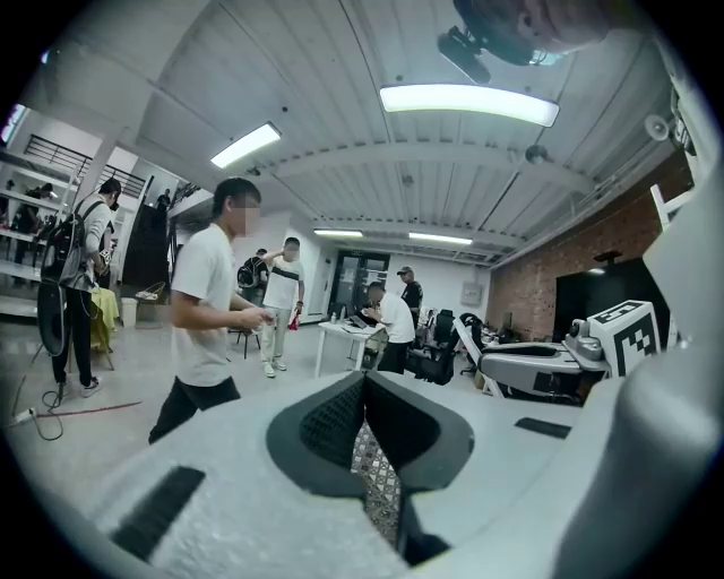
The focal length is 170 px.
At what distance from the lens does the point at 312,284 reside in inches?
181.59

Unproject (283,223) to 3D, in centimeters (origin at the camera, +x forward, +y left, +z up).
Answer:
(358.2, 181.6, 147.9)

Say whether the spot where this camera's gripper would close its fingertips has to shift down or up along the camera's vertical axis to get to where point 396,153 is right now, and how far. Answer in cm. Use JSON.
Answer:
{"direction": "up", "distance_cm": 153.2}

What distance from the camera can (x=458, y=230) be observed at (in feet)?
10.394

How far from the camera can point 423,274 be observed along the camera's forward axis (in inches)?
181.18

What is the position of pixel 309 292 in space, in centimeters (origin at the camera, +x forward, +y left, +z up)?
(451.9, 144.5, -12.8)

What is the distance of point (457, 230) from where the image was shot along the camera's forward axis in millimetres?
3175

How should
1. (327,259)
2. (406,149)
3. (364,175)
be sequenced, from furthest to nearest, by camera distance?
(327,259)
(364,175)
(406,149)

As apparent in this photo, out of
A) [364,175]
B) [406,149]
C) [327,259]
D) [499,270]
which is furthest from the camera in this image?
[327,259]

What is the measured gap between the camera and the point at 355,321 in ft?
7.121

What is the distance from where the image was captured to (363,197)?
9.373 feet

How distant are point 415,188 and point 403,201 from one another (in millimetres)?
463

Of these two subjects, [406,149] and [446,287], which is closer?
[406,149]

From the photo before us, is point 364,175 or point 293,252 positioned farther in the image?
point 364,175

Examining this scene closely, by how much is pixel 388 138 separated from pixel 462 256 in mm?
3726

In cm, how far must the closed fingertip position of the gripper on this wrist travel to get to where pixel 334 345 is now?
350.5

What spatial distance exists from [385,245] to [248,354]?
4133mm

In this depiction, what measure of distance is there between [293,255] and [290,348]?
5.622ft

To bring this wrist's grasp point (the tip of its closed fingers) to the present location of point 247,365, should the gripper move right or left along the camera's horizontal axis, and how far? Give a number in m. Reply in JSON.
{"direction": "left", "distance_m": 1.489}

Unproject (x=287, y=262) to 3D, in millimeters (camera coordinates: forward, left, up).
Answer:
(1999, 921, 306)

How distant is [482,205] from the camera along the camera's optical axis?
2252 millimetres

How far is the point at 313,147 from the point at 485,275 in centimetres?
491.5

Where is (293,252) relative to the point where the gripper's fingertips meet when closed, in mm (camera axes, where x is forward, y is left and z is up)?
(1858, 845, 478)

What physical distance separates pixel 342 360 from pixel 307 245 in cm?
294.8

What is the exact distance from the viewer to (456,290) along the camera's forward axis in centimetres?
435.5

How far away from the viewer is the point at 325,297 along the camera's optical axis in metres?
5.229
